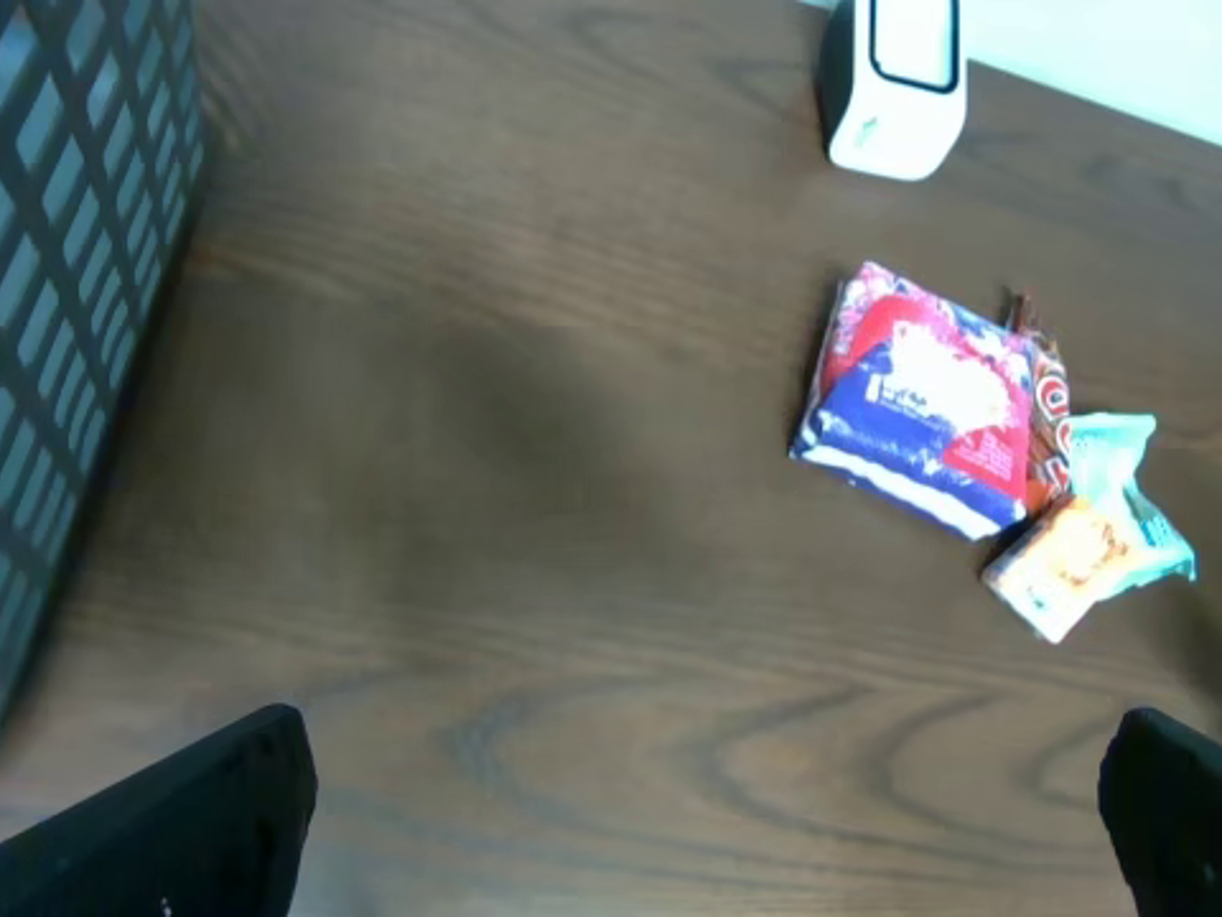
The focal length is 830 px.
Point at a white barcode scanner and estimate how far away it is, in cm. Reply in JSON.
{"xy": [889, 54], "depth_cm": 54.8}
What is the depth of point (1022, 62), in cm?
70.3
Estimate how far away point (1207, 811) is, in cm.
7.5
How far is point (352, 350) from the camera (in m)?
0.422
